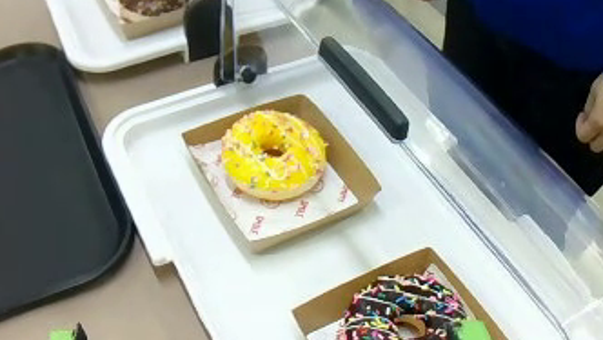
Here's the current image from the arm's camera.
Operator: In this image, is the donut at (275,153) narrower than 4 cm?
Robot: no
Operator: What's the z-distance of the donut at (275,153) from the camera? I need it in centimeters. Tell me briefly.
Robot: Depth: 59.0 cm.
